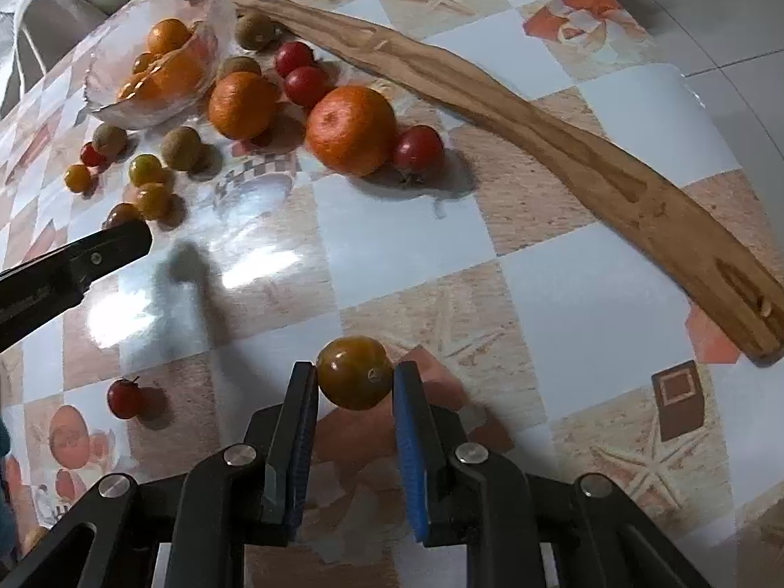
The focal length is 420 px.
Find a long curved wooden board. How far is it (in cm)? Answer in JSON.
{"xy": [643, 207], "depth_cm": 12.3}
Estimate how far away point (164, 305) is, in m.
0.20
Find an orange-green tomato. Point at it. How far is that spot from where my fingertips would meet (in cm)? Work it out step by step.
Where the fingertips would meet: pixel (356, 385), depth: about 12.9 cm
Orange-green tomato: pixel (353, 366), depth: about 11.7 cm
Ahead = object depth - fingertip depth = 11.7 - 12.9 = -1.2 cm
Right of the fingertips: about -0.1 cm
Down from the fingertips: about -0.9 cm
Straight-line distance = sqrt(ahead^2 + right^2 + down^2) = sqrt((-1.2)^2 + (-0.1)^2 + (-0.9)^2) = 1.5 cm
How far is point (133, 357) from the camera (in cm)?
20.0
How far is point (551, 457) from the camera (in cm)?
12.3
